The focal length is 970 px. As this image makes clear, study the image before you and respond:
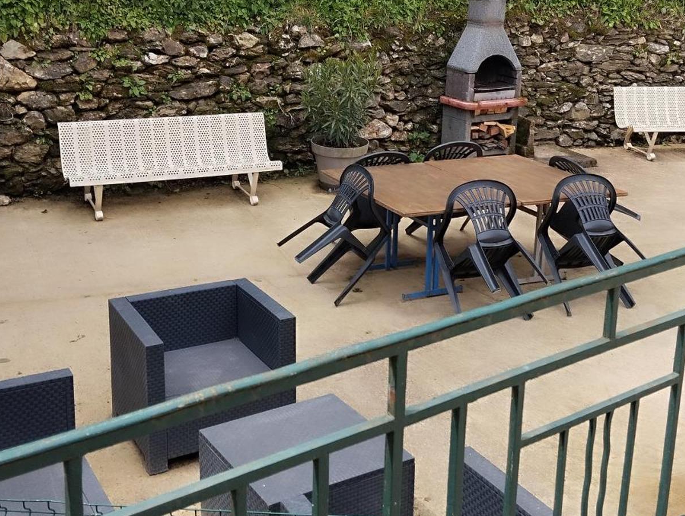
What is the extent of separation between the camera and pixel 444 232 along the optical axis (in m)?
7.04

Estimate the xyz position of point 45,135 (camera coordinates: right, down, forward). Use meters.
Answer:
(-2.67, -1.10, 8.77)

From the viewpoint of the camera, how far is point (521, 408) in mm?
2130

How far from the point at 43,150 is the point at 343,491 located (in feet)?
19.6

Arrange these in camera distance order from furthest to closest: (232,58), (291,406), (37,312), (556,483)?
(232,58), (37,312), (291,406), (556,483)

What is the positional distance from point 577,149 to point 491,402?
6.53m

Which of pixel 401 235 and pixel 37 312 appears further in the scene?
pixel 401 235

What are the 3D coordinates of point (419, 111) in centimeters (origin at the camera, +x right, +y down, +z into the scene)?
(83, -158, 1042)

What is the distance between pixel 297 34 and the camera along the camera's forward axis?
961 centimetres

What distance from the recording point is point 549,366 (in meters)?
2.20

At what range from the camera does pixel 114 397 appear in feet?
16.7

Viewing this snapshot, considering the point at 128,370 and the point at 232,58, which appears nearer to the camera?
the point at 128,370

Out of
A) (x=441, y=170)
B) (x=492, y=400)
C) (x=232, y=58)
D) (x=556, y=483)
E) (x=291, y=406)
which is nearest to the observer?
(x=556, y=483)

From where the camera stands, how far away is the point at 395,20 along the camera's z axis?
10106 millimetres

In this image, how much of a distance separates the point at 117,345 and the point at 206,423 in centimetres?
60

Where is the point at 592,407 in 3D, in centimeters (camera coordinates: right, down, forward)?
(59, 35, 233)

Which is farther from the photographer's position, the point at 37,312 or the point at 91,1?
the point at 91,1

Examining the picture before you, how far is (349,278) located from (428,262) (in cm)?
72

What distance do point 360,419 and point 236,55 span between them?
575cm

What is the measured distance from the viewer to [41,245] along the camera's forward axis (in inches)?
306

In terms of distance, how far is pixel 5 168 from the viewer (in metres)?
8.72

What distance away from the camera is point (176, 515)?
443cm

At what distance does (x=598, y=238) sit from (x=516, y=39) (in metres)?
4.66
